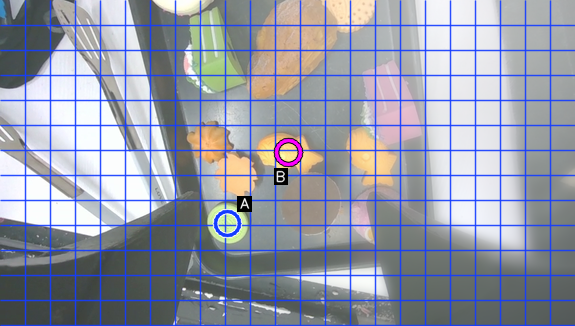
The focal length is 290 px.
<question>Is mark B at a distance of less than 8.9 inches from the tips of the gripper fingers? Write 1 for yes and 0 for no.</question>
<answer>1</answer>
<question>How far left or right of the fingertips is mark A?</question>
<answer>2.4 inches left to line up with mark A.</answer>
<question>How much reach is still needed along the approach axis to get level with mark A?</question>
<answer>Mark A is 2.6 inches ahead.</answer>
